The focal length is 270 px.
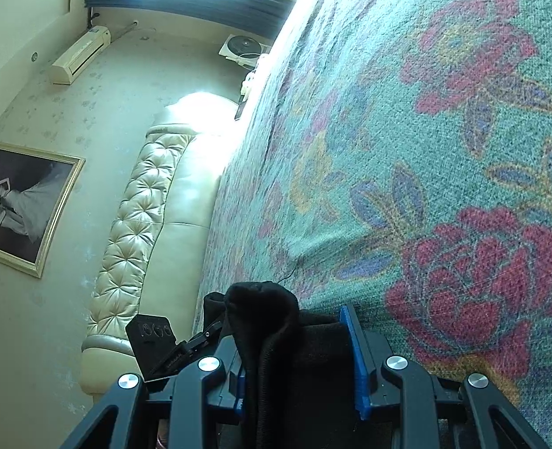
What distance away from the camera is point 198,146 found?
1538mm

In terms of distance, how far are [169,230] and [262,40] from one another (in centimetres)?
227.6

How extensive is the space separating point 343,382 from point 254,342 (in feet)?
0.114

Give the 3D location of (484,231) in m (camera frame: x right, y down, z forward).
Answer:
(0.063, 0.001, 0.065)

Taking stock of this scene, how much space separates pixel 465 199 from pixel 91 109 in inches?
103.62

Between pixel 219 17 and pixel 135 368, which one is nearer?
pixel 135 368

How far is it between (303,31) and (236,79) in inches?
87.48

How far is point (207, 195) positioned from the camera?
4.570 feet

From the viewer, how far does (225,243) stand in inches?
25.94

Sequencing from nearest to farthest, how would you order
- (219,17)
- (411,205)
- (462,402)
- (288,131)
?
(462,402) → (411,205) → (288,131) → (219,17)

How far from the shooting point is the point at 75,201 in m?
1.502

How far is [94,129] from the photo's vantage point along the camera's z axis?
1.745m

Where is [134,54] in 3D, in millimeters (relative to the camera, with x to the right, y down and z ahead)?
(-1573, -1827, 2218)

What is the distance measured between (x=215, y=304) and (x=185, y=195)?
1173mm

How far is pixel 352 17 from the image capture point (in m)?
0.203

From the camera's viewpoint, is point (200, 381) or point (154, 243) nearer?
point (200, 381)

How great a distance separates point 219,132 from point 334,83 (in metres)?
1.516

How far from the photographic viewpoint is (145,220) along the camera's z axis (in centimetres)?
132.6

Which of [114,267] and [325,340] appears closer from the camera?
[325,340]

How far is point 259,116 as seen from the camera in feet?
2.064

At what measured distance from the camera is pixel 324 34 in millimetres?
269

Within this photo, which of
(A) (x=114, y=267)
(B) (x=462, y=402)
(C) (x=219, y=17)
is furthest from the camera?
(C) (x=219, y=17)

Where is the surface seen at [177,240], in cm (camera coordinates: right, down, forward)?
(-48.0, 7.1, 126.7)
